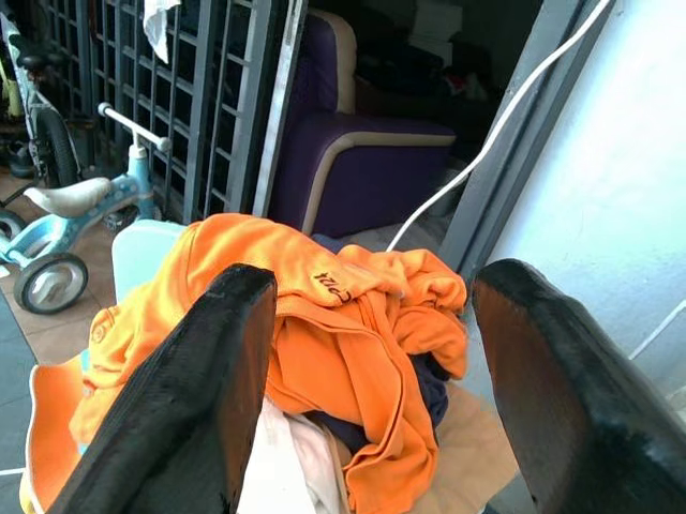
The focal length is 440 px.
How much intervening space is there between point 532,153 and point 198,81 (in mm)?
931

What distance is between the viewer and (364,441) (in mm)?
287

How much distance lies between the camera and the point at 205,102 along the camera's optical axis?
1237 mm

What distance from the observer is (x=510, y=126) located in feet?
2.223

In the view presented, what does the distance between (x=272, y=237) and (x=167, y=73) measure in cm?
124.5

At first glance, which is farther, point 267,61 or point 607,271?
point 267,61

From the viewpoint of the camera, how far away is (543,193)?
2.365 feet

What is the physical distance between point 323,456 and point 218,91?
1151 millimetres

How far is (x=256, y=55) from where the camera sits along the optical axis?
3.601 feet

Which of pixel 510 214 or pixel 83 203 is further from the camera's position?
pixel 83 203

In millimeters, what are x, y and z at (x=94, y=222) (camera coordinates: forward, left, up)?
(1290, 745, 86)

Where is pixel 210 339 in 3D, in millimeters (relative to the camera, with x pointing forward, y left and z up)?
(67, 21, -14)

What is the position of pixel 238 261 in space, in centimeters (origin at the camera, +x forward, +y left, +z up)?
(32.3, 7.9, -0.8)

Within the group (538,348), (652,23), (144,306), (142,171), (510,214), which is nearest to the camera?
(538,348)

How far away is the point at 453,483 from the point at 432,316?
12.6cm

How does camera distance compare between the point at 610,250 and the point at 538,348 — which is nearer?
the point at 538,348

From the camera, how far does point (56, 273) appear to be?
1125mm

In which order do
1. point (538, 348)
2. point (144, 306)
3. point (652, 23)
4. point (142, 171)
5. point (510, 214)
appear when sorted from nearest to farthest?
point (538, 348) < point (144, 306) < point (652, 23) < point (510, 214) < point (142, 171)

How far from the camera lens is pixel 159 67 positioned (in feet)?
4.484

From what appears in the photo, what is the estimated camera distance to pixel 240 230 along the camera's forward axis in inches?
13.12

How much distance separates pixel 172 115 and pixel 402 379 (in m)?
1.340

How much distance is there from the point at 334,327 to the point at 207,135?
1.191 m

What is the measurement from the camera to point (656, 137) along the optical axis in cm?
60.5
